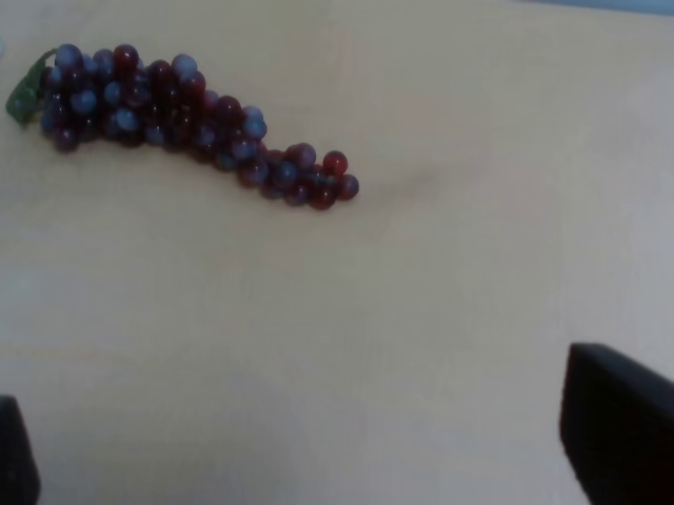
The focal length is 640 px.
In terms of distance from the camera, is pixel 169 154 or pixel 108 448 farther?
pixel 169 154

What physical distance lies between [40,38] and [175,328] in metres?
0.361

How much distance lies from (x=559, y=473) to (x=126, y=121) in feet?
1.241

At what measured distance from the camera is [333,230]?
46.1cm

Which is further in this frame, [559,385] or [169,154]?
[169,154]

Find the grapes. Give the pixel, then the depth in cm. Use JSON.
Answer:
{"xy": [190, 120], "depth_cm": 48.4}

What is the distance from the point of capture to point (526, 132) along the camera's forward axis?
494 millimetres

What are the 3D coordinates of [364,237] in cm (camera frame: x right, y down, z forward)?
(1.5, -2.0, 45.5)

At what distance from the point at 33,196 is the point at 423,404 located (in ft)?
1.107

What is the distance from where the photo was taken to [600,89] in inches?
20.13

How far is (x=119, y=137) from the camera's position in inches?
20.34

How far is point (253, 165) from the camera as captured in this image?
471 mm

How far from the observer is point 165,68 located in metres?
0.477

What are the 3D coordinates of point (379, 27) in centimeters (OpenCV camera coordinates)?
(3.3, -21.3, 58.0)

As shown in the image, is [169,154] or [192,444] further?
[169,154]

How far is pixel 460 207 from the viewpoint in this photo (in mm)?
461

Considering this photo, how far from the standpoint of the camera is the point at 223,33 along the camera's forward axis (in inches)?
23.44

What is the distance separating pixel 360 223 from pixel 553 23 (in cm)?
26.4
